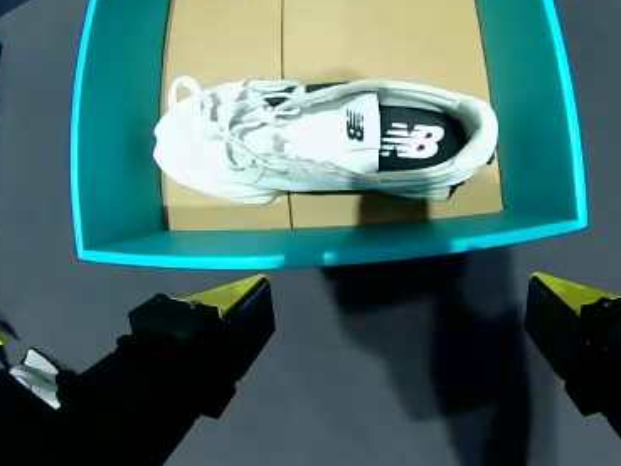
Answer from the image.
Q: How far away from the viewer does the spot at (537, 429) sit (m)? Format: JSON
A: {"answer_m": 0.35}
Q: What's the distance between the spot at (312, 106) and the spot at (307, 409) (m)? Format: JSON
A: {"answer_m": 0.33}
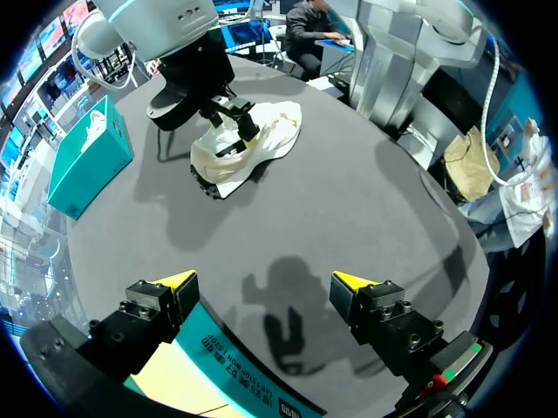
Q: How far away from the viewer does the spot at (299, 99) sit (m)? Format: JSON
A: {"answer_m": 0.48}
Q: What's the distance between the spot at (202, 252) and the spot at (299, 99) (m)? Format: JSON
A: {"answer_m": 0.49}
